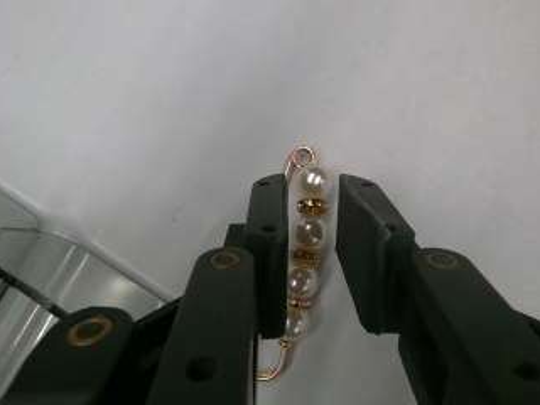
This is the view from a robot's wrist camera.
Prompt: How far from the camera would you say the point at pixel (476,102) is (millimetres)? A rough figure will do.
Response: 120 millimeters.

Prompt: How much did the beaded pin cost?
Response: I can't tell the pin's price from the photo.

Prompt: Tell me the distance between the camera and the pearl pin at pixel (306,253). (in millimetres) A rough figure will do.
Response: It's roughly 106 millimeters from the lens.

Prompt: Depth estimate for the spot at (103,253), please. (in millimetres) A rough figure will do.
Response: Depth: 133 millimeters.

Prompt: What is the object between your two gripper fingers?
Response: A gold pin with pearl beads

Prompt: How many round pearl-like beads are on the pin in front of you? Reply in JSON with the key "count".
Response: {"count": 4}

Prompt: The spot at (66,166) closer than 81 millimeters to the lens?
Response: No.

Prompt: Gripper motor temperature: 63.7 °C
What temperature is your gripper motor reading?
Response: My gripper motor is reading 63.7 °C.

